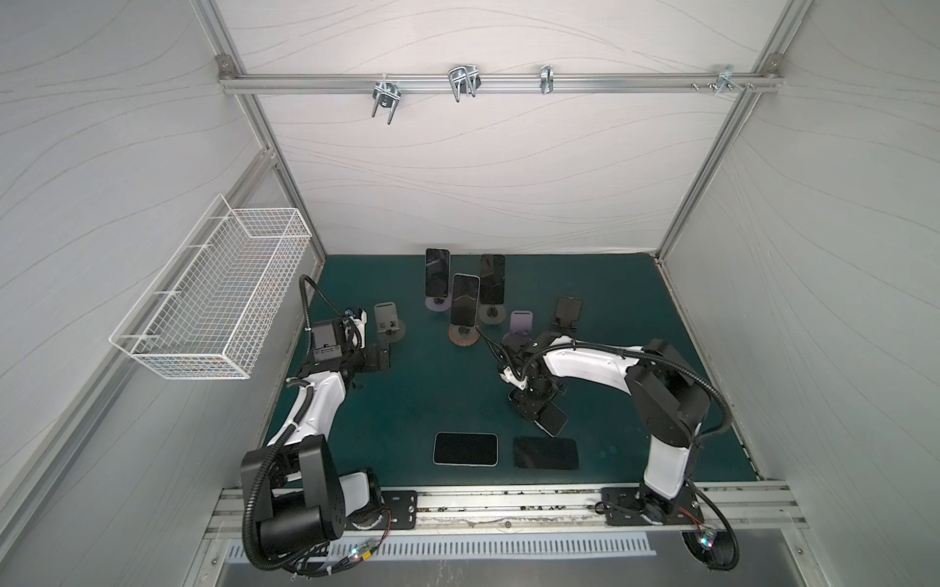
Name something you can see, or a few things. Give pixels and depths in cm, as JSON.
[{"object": "black phone", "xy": [531, 451], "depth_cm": 82.3}, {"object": "white-edged phone", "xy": [457, 448], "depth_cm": 82.5}, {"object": "purple phone stand", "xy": [520, 320], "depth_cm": 95.6}, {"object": "aluminium crossbar", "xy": [230, 83], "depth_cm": 79.2}, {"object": "metal U-bolt clamp", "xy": [387, 93], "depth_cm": 81.6}, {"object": "small metal ring clamp", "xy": [547, 81], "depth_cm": 80.4}]
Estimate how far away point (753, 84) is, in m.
0.805
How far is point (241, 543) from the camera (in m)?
0.374
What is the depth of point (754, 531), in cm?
76.0
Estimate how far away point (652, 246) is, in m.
1.264
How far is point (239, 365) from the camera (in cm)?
58.1
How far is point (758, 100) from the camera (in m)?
0.860
